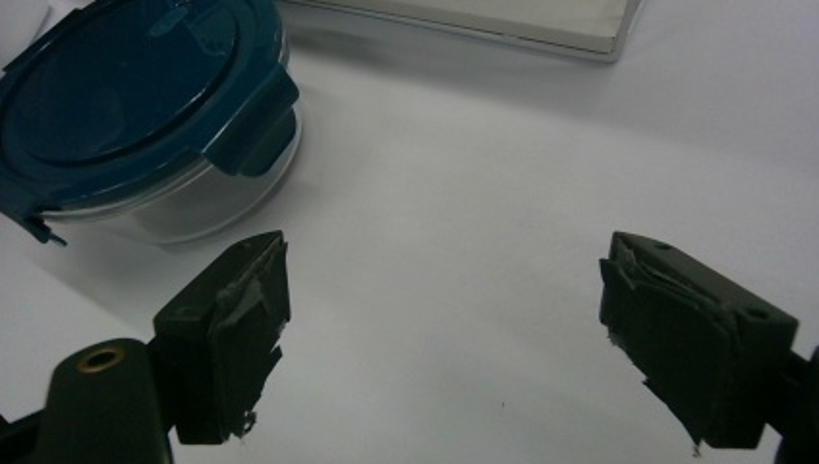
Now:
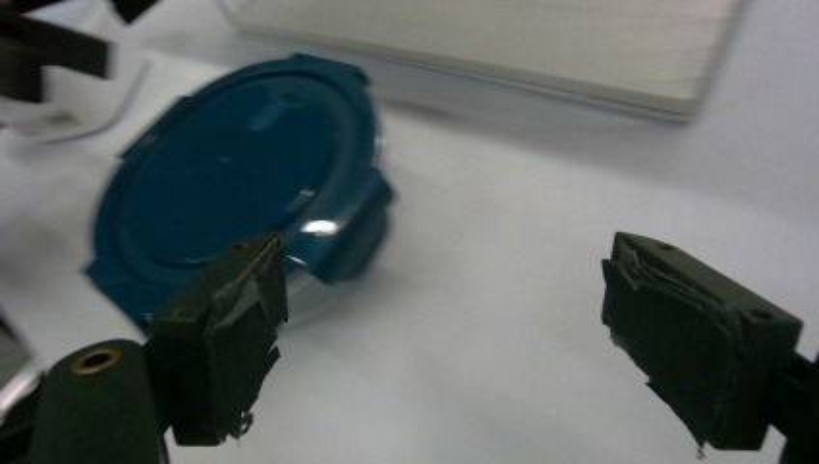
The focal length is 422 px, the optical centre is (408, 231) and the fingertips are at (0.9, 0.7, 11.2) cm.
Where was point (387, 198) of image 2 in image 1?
[294, 95]
